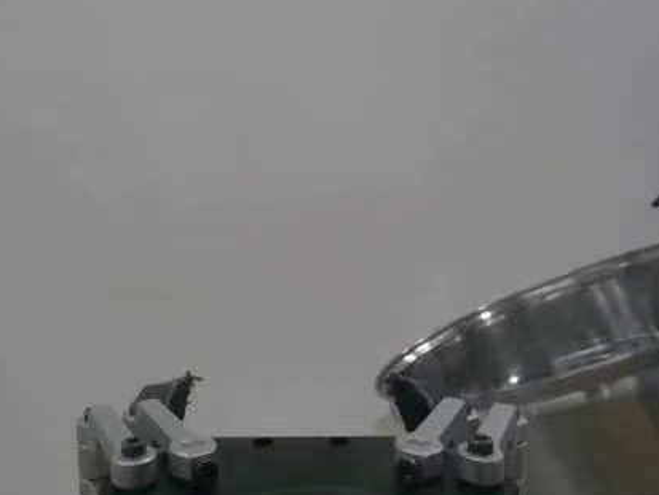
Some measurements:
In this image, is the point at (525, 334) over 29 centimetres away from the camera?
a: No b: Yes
b
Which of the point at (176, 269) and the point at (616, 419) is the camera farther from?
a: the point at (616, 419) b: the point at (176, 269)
b
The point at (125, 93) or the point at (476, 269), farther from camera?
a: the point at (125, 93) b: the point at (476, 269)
b
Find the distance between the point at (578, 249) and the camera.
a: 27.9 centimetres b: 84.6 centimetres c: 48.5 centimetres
b
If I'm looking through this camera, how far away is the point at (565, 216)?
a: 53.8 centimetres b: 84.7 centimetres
b
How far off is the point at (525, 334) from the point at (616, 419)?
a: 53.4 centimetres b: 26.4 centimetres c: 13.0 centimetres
b
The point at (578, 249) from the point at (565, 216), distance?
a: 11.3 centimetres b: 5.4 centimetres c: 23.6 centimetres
b
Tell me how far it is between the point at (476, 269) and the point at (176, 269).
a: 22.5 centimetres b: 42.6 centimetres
b
